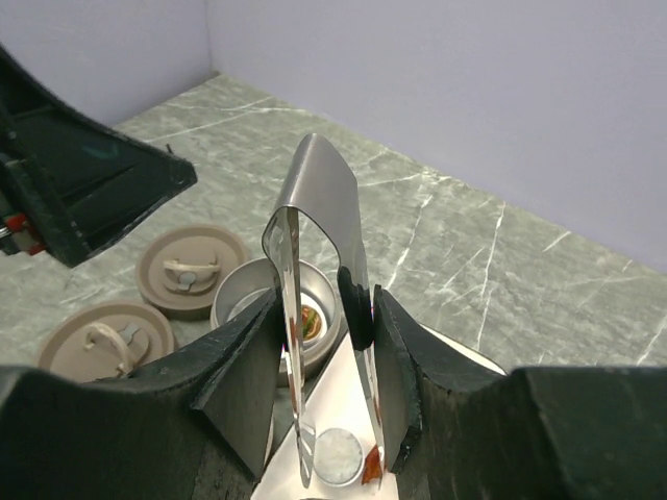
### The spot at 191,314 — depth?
15.7 in, roughly.

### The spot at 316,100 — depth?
26.3 in, roughly.

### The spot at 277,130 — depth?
24.9 in, roughly.

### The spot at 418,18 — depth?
20.1 in, roughly.

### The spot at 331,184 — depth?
5.3 in, roughly.

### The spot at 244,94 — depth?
27.3 in, roughly.

